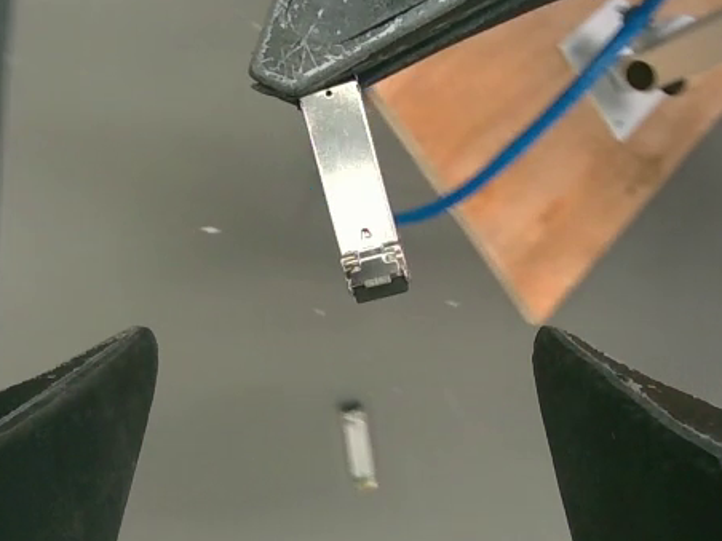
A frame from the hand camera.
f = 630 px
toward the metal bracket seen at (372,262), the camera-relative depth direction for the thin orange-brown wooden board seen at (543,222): closer
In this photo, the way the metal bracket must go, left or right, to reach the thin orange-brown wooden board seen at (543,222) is right.
